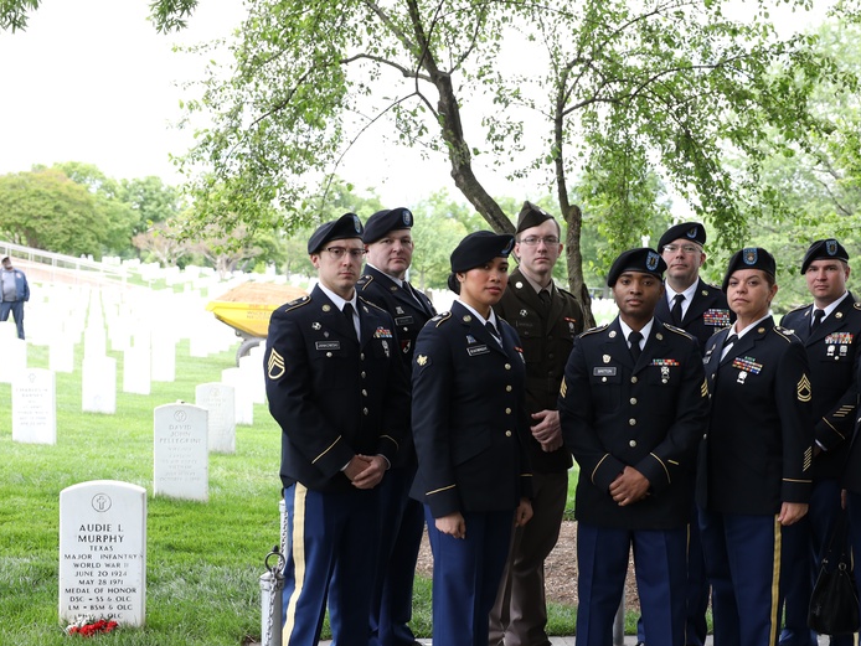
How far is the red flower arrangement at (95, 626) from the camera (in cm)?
568.0
